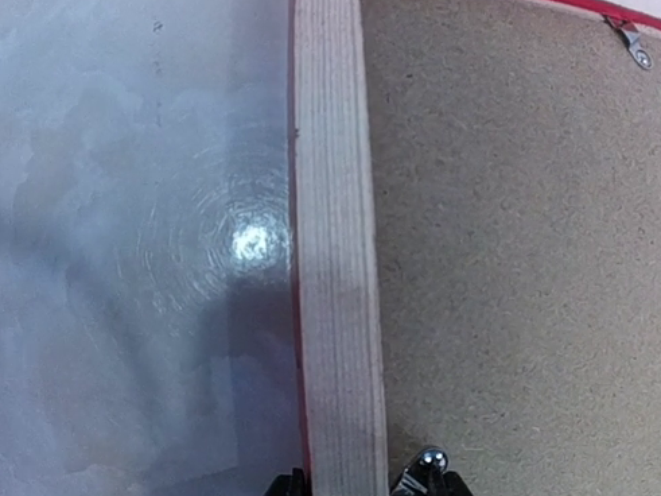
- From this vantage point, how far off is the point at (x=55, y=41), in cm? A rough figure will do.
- Approx. 10 cm.
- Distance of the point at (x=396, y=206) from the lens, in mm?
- Approx. 105 mm.
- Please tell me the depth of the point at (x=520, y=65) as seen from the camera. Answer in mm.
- Approx. 115 mm.
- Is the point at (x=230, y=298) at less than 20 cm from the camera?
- Yes.
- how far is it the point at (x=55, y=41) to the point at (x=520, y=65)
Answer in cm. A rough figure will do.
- Approx. 12 cm.
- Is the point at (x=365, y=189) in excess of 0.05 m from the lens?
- Yes.
